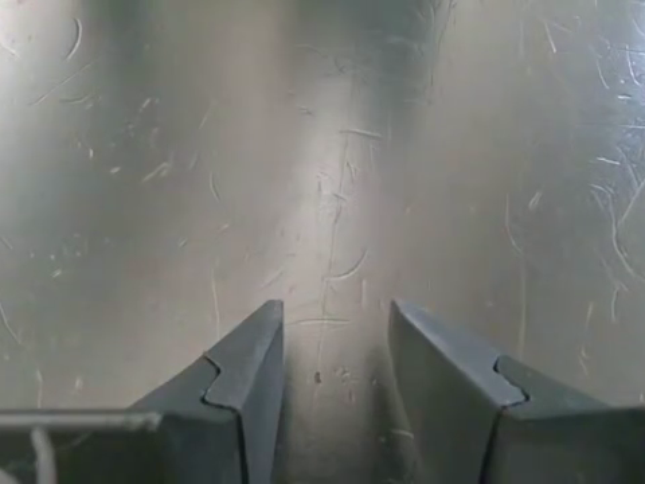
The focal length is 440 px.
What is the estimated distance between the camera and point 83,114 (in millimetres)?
158

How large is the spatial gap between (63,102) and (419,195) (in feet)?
0.451

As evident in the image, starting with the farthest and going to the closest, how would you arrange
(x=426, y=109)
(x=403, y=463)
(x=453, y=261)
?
(x=426, y=109), (x=453, y=261), (x=403, y=463)

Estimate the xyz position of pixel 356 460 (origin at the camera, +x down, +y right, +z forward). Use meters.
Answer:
(0.055, 0.008, 0.109)

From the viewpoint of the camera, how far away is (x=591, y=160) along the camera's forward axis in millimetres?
148

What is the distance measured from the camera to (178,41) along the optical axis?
0.174 metres

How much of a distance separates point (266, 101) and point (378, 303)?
0.085 m

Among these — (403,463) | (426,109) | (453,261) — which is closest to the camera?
(403,463)

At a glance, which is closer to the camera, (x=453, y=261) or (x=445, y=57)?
(x=453, y=261)

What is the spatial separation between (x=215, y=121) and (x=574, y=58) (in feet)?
0.448

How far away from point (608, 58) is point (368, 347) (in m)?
0.145

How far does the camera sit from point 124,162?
0.489 ft

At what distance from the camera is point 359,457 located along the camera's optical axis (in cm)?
10.9

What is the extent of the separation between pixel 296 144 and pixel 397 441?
97 millimetres

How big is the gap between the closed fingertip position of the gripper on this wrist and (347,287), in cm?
1.9

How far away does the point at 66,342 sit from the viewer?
0.121m

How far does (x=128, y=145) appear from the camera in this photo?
15.2cm

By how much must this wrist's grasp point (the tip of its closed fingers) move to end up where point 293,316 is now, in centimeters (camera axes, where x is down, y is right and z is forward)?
(0.1, -1.2, 1.3)

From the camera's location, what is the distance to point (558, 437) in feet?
0.161

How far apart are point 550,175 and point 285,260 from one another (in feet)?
0.298

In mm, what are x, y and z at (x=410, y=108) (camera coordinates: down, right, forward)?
(-47, 31, 156)

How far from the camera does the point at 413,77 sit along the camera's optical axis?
163mm

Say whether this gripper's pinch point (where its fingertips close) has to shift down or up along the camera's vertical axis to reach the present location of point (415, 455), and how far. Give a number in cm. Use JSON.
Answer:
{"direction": "down", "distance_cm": 3.3}

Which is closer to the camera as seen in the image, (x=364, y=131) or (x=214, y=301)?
(x=214, y=301)

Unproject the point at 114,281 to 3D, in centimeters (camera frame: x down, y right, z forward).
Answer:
(1.2, -6.3, 12.8)

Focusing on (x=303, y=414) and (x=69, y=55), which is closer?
(x=303, y=414)

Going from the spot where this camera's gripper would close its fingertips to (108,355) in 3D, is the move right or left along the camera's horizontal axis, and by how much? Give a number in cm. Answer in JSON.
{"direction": "left", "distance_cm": 6.5}
